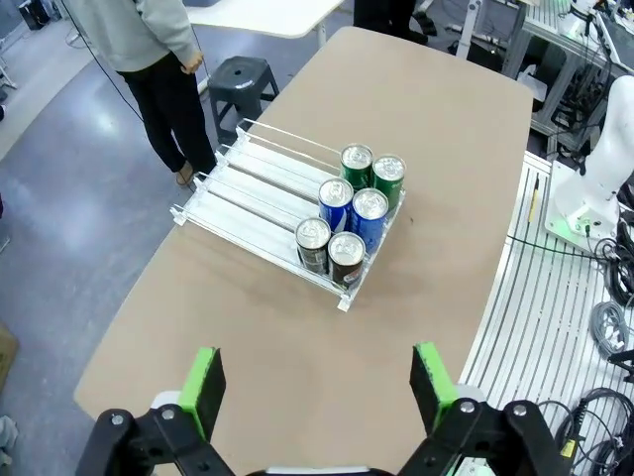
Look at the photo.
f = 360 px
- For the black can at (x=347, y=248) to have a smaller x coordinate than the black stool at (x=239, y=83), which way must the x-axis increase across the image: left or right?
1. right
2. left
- 2.
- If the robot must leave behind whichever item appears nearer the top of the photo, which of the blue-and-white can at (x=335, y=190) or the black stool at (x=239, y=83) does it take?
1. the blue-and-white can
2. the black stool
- 1.
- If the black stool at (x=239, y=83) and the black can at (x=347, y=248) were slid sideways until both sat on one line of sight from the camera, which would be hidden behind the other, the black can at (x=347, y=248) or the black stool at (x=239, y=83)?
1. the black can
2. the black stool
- 2.
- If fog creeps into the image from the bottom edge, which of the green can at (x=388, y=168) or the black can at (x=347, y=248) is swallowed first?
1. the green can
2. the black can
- 2.
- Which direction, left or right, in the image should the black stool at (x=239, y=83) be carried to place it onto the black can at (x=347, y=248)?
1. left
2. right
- 2.
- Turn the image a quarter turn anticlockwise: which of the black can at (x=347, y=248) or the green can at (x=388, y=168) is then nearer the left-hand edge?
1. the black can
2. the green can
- 2.
